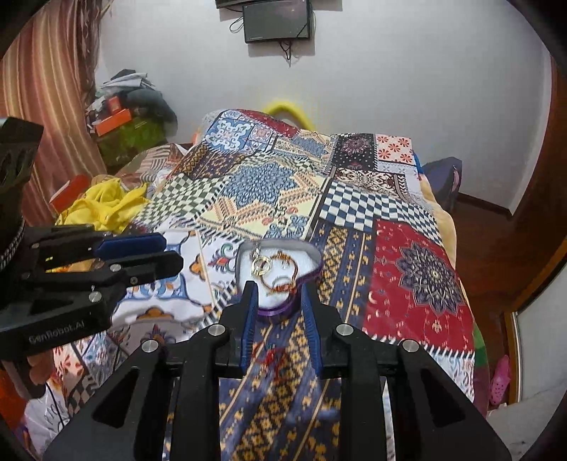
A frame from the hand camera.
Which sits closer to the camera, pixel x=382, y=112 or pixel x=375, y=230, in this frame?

pixel x=375, y=230

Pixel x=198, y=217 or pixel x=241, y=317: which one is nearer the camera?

pixel x=241, y=317

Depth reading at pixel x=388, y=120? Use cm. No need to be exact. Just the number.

108

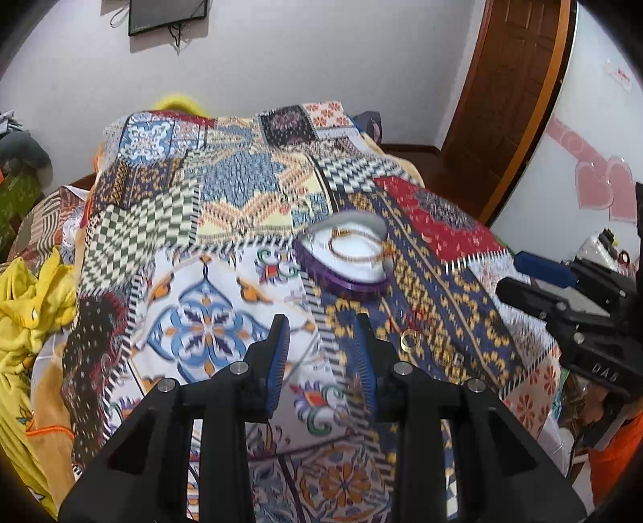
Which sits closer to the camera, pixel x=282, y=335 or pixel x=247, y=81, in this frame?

pixel x=282, y=335

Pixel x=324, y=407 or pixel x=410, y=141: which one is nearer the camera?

pixel x=324, y=407

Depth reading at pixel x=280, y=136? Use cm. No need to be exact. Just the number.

61

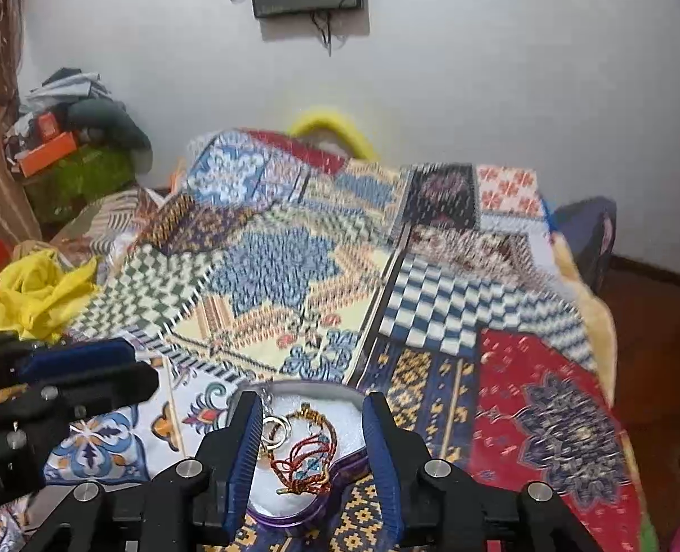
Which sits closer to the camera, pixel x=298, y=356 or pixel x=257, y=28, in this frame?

pixel x=298, y=356

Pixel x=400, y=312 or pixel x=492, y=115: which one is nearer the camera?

pixel x=400, y=312

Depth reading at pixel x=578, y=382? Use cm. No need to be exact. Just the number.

24

